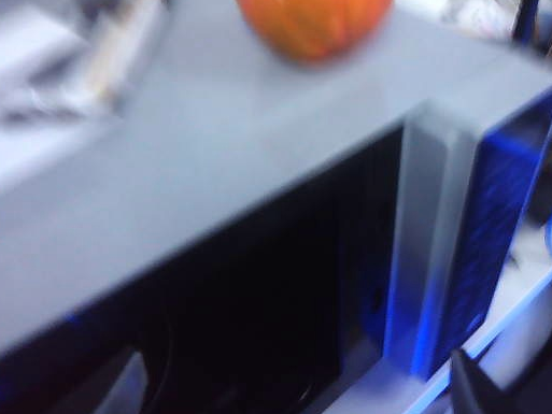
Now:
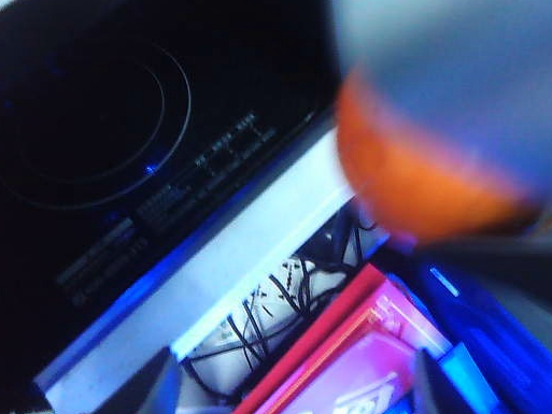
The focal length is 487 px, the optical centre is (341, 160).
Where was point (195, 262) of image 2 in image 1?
out of view
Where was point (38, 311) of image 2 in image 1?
out of view
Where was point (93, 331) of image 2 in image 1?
out of view
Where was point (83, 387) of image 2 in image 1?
out of view
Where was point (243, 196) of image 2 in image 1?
out of view
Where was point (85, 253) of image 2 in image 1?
out of view
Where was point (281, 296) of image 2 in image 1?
out of view
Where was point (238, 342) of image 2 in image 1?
out of view
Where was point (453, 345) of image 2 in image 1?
out of view
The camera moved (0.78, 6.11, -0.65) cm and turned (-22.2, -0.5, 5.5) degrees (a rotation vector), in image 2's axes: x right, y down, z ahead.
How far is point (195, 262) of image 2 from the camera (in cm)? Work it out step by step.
Same point in image 1: out of view, so can't triangulate
Depth ≈ 37.0 cm
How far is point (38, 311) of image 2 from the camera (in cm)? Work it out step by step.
Same point in image 1: out of view, so can't triangulate
Depth ≈ 32.2 cm
